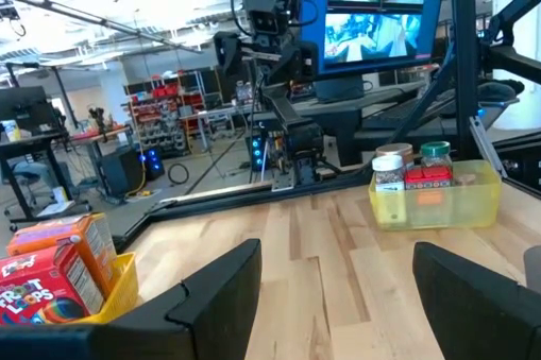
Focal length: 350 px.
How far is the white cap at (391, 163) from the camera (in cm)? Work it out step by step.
Physical span ≈ 4.2 cm
Edges: (372, 163), (403, 163)
Apparent span = 403 - 372 = 31 px
Distance from the camera = focal length · physical span / apparent span = 350 · 4.2 / 31 = 47.4 cm
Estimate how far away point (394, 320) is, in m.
0.302
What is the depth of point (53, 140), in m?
3.281
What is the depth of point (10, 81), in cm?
365.2
